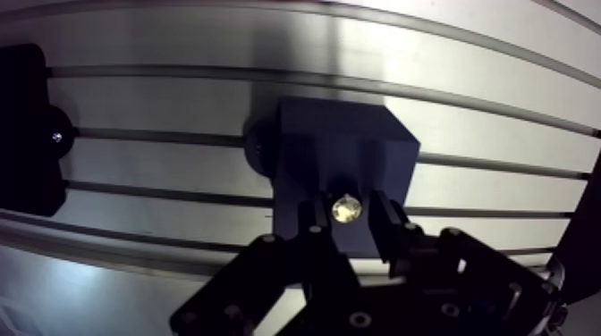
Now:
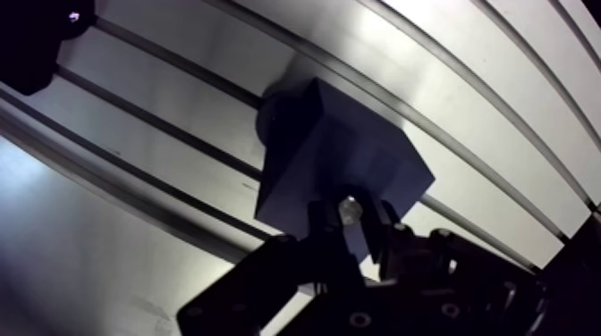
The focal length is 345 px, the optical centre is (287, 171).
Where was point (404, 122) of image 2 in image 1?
[385, 99]
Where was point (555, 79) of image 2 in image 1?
out of view
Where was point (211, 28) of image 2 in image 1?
[172, 96]
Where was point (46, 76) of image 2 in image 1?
[60, 194]
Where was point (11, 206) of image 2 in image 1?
[82, 311]
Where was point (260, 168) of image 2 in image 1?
[271, 196]
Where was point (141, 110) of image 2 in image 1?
[152, 189]
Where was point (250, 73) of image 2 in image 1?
[225, 120]
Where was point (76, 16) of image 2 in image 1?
[59, 136]
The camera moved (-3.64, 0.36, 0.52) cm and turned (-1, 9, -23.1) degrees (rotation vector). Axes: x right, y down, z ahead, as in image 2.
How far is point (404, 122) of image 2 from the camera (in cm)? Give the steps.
In image 1: (385, 99)
Lens distortion: too large to triangulate
Depth ≈ 23.6 cm
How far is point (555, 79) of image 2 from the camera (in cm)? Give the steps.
In image 1: out of view, so can't triangulate
Depth ≈ 21.6 cm
